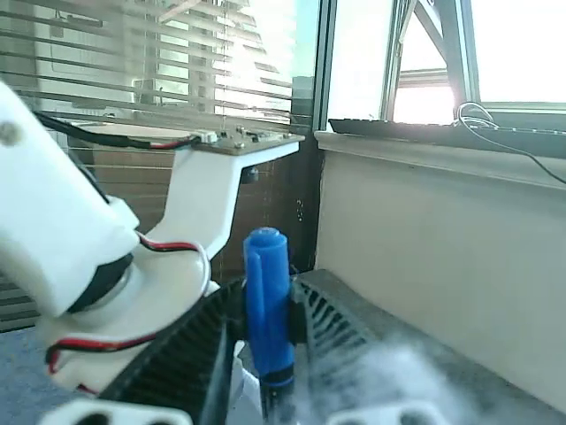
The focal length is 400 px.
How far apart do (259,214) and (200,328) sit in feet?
2.124

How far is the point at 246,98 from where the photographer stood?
0.694 metres

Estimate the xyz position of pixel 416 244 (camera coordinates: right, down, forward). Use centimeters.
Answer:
(18.0, 4.7, 58.8)

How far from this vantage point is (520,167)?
42.6 centimetres

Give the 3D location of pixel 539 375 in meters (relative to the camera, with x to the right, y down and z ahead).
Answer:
(0.285, 0.188, 0.461)

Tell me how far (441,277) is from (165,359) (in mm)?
525

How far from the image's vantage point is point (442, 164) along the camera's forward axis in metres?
0.512

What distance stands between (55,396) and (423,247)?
0.485 metres

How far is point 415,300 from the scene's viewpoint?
0.600m

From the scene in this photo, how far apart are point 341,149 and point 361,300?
0.850 feet

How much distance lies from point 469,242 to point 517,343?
0.131 meters

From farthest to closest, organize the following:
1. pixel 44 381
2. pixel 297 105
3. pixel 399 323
pixel 297 105 > pixel 399 323 > pixel 44 381

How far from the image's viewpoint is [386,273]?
25.31 inches

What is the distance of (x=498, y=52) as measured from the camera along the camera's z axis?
79.8cm

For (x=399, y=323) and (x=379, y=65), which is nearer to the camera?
(x=399, y=323)

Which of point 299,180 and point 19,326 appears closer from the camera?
point 19,326

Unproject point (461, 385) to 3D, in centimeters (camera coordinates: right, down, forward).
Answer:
(20.0, 20.6, 47.8)

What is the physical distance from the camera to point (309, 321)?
0.104m

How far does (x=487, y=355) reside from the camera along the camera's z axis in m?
0.513

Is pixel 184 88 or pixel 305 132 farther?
pixel 305 132

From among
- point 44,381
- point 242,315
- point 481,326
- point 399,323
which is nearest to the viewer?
point 242,315

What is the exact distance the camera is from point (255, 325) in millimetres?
117

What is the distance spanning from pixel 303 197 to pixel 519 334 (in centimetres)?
42.6
